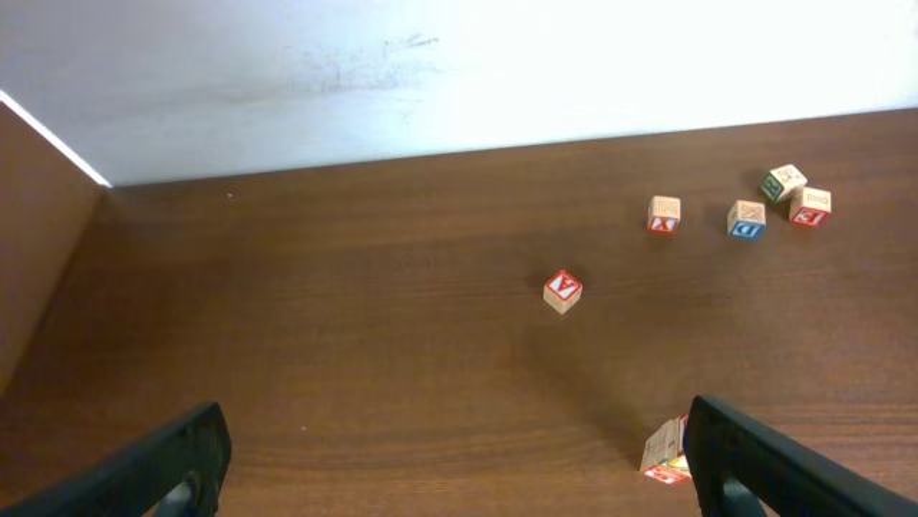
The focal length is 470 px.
Operator: Along the approach direction, how far is the block at (562,289) past the fingertips?
(A) 680 mm (B) 1253 mm (C) 369 mm (D) 2311 mm
Robot: (C) 369 mm
Operator: Align with the block at (562,289): left or right?
(A) right (B) left
Robot: (A) right
